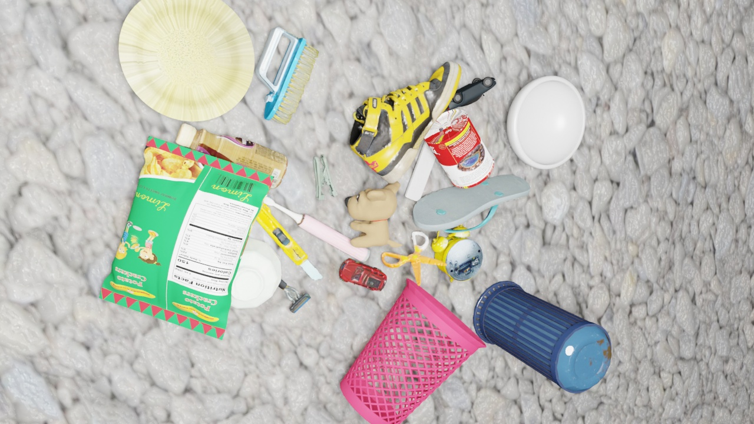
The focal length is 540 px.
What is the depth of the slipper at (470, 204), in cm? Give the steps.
Edge pixels: (413, 219), (527, 182)
True size across the line of sight: about 22.6 cm
Size in pixels = sqrt((527 - 413)^2 + (219 - 182)^2) = 120 px
Distance from the camera = focal length * true size / size in pixels = 540 * 22.6 / 120 = 101.7 cm
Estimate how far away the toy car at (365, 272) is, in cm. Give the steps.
Edge pixels: (339, 267), (385, 283)
True size across the line of sight: about 8.8 cm
Size in pixels = sqrt((385 - 339)^2 + (283 - 267)^2) = 49 px
Distance from the camera = focal length * true size / size in pixels = 540 * 8.8 / 49 = 97.0 cm
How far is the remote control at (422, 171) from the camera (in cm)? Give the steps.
Edge pixels: (430, 147), (411, 200)
True size across the line of sight: about 10.3 cm
Size in pixels = sqrt((430 - 411)^2 + (200 - 147)^2) = 56 px
Distance from the camera = focal length * true size / size in pixels = 540 * 10.3 / 56 = 99.3 cm
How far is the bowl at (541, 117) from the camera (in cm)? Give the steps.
Edge pixels: (547, 75), (547, 169)
True size across the line of sight: about 18.3 cm
Size in pixels = 169 - 75 = 94 px
Distance from the camera = focal length * true size / size in pixels = 540 * 18.3 / 94 = 105.1 cm
